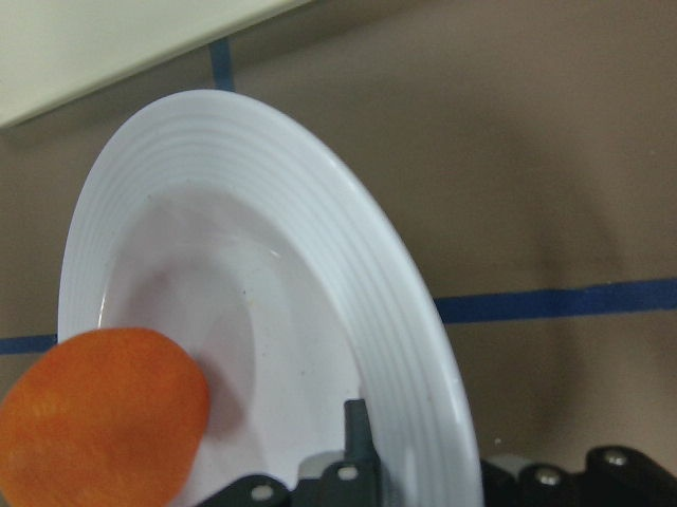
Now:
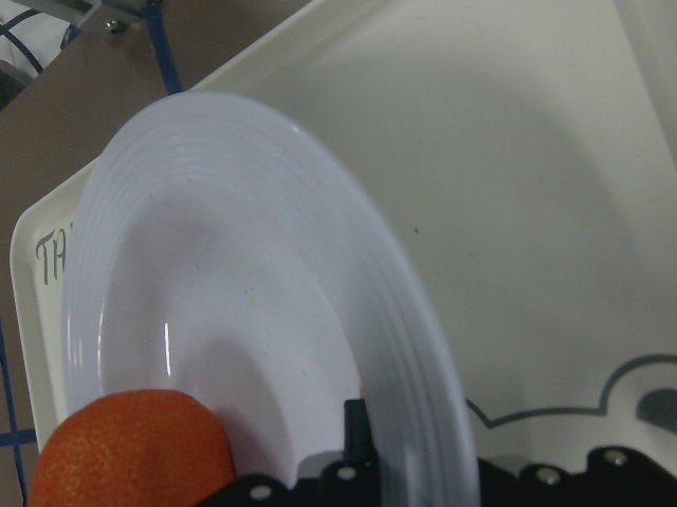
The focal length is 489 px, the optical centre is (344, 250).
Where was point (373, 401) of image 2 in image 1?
moved
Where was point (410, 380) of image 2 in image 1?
moved
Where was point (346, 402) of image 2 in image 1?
moved
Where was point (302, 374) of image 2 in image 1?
moved
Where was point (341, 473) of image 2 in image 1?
on the gripper
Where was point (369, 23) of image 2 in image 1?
out of view
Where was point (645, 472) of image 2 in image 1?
on the gripper
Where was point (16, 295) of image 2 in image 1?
out of view
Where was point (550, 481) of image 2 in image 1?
on the gripper
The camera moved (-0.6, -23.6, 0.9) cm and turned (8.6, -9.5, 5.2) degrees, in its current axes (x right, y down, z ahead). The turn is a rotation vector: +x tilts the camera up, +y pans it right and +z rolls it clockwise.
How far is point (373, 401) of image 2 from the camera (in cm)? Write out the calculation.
In image 1: it moved, so can't triangulate
Estimated depth ≈ 12.2 cm
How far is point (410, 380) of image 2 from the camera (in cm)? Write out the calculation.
In image 1: it moved, so can't triangulate
Estimated depth ≈ 11.5 cm
